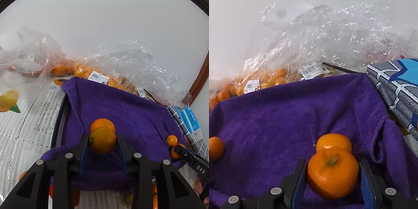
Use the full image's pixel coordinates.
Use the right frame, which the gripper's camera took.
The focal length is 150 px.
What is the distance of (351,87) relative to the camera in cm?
22.1

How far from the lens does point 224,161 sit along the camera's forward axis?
0.608 ft

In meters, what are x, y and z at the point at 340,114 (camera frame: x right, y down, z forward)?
(0.037, 0.014, 0.199)

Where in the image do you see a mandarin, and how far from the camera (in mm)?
(332, 176), 90 mm

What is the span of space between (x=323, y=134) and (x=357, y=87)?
92 mm

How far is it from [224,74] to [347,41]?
413mm

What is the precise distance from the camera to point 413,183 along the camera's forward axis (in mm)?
97

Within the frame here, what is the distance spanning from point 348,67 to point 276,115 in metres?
0.16

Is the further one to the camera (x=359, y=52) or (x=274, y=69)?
(x=274, y=69)

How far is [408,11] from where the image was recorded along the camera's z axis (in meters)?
0.28

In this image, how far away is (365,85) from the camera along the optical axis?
0.685 ft

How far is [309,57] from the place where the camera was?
323 mm

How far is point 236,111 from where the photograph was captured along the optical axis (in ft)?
0.94

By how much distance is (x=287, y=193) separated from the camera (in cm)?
7.2

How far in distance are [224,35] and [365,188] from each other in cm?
52.3

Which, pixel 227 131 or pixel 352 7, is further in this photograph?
pixel 352 7

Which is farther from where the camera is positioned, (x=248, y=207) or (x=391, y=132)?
(x=391, y=132)

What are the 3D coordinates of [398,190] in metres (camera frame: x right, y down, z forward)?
(0.063, 0.062, 0.081)

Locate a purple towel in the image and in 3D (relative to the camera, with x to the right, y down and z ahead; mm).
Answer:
(283,119), at (-49, 23, 232)
